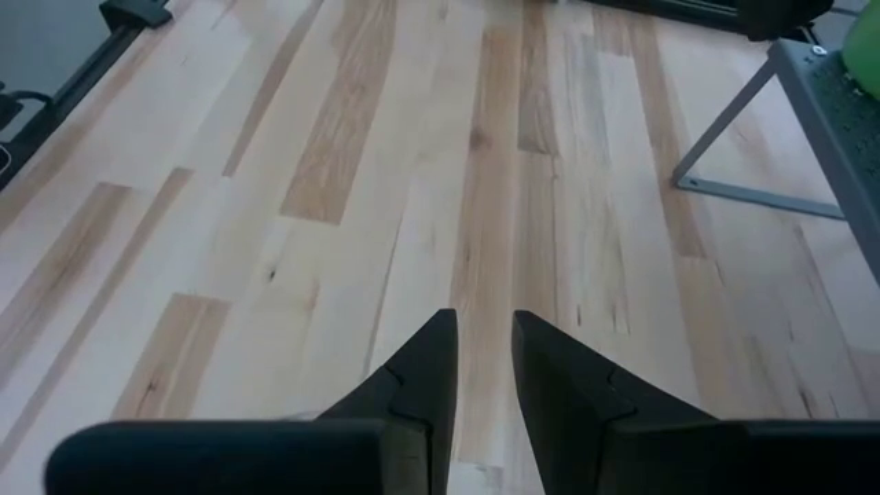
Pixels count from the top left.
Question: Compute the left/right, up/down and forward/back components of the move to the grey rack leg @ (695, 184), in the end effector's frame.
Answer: Right by 22.0 centimetres, down by 3.0 centimetres, forward by 30.5 centimetres

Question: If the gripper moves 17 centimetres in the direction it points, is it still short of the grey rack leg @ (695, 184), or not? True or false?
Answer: True

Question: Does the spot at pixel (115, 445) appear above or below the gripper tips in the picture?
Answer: Below

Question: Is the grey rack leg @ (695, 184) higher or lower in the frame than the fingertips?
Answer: Higher

